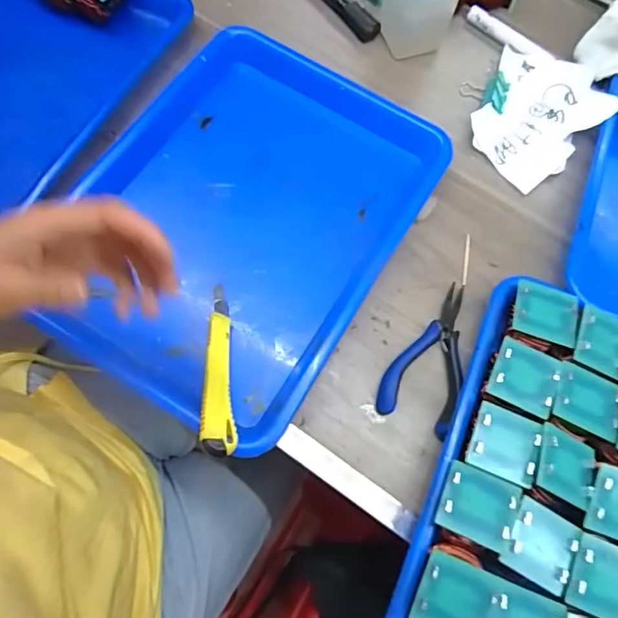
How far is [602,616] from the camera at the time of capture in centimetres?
30.5

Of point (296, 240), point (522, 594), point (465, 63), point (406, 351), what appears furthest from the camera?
point (465, 63)

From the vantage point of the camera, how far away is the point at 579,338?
0.357 m

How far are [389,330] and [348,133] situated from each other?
19.8 centimetres

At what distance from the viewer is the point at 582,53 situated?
0.500 metres

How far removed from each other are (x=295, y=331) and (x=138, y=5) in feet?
1.231

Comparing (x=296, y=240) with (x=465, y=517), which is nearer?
(x=465, y=517)

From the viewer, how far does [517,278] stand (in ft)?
1.292

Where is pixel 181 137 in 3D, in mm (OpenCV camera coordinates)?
(-121, -163, 461)

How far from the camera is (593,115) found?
472 mm

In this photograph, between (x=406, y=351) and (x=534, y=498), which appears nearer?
(x=534, y=498)

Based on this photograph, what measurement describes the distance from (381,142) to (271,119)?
0.359ft

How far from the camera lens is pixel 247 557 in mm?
514

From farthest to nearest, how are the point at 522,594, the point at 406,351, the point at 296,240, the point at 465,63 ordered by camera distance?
1. the point at 465,63
2. the point at 296,240
3. the point at 406,351
4. the point at 522,594

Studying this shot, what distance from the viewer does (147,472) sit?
443mm

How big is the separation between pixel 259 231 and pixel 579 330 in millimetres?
270

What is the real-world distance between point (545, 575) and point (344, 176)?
35.0 centimetres

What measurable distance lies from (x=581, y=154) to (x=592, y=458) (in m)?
0.290

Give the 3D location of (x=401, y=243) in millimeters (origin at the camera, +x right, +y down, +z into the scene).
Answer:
(84, -59, 436)

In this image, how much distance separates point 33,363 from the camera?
0.465 metres

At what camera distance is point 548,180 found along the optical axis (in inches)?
18.33

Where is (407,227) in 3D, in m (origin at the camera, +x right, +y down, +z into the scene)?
(0.090, -0.074, 0.441)

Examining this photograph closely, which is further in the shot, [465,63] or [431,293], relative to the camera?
[465,63]
